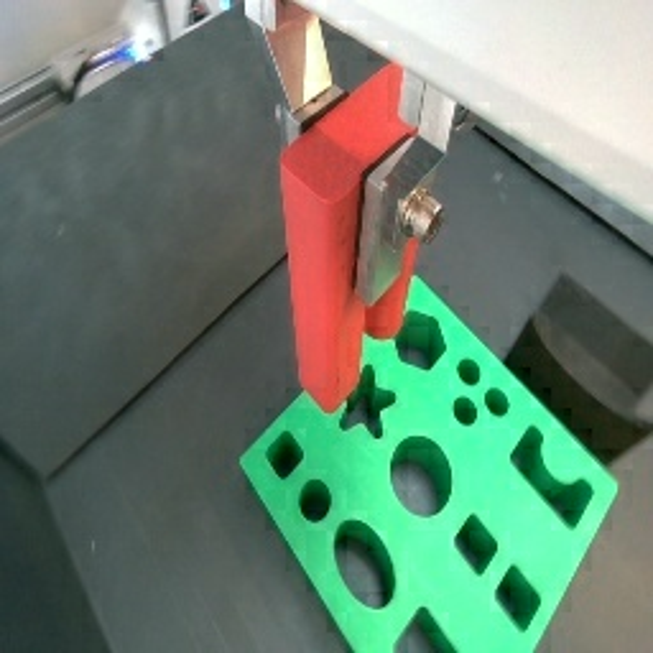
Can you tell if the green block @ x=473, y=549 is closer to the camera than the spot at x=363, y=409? yep
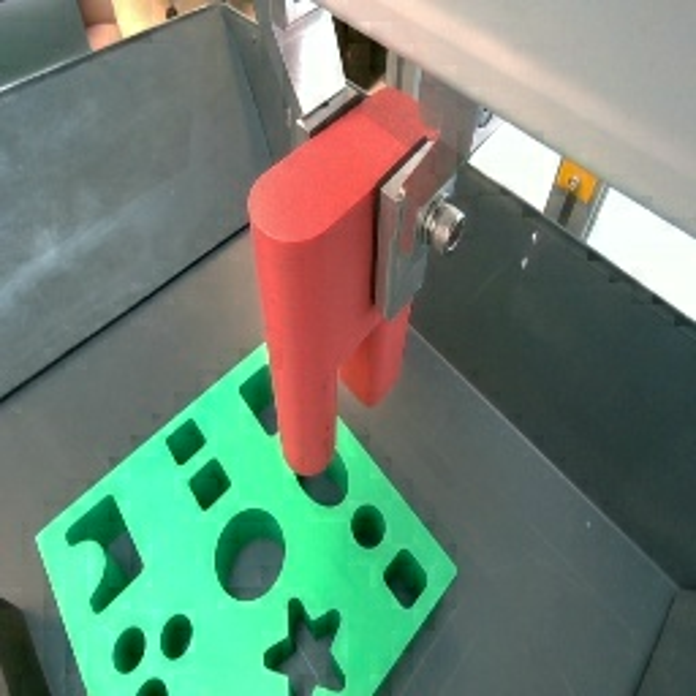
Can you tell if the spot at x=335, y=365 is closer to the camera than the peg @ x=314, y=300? nope
